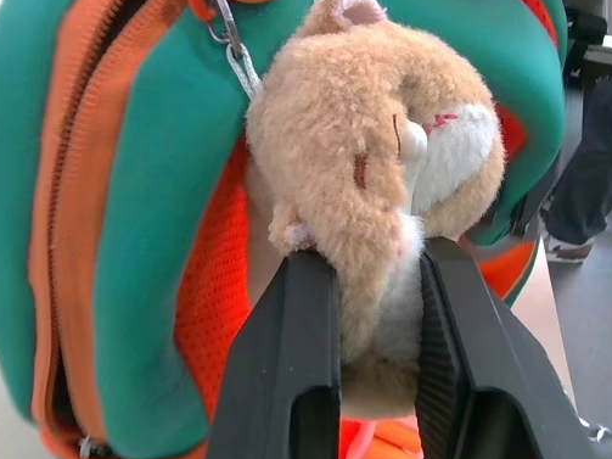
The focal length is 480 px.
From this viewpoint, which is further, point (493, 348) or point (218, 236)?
point (218, 236)

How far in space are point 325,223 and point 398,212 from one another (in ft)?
0.040

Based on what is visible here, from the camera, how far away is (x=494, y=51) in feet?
0.365

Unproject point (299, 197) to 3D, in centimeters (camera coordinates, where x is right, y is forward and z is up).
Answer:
(-0.1, 7.9, 0.5)

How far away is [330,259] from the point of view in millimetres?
75

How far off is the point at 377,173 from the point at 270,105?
0.90 inches

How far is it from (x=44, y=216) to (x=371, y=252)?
61 mm

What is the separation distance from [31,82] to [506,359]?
0.090m

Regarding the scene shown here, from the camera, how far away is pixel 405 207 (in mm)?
80

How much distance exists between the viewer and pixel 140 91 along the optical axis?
85 millimetres

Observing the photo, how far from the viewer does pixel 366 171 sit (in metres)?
0.077

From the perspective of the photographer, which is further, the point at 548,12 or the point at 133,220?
the point at 548,12

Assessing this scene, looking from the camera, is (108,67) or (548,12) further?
(548,12)

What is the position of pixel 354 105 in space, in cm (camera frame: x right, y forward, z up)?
(0.8, 7.7, 2.0)

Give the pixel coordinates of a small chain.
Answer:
[223,9]

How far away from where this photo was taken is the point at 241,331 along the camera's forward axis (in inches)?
2.66

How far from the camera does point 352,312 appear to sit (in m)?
0.074

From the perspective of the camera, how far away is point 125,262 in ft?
0.293
